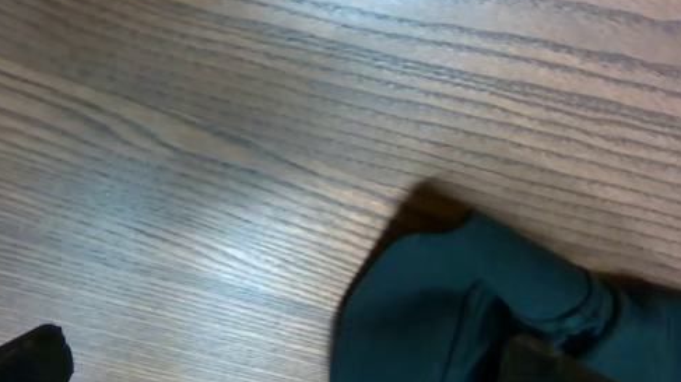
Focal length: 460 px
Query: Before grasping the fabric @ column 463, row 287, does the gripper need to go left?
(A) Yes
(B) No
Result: (B) No
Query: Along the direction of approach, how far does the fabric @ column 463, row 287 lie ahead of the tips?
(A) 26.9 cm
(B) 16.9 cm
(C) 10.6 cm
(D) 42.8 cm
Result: (C) 10.6 cm
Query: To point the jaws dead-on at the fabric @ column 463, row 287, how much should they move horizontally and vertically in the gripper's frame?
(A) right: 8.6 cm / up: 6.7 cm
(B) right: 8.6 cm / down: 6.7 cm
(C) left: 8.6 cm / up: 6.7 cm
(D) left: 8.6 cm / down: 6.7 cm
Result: (B) right: 8.6 cm / down: 6.7 cm
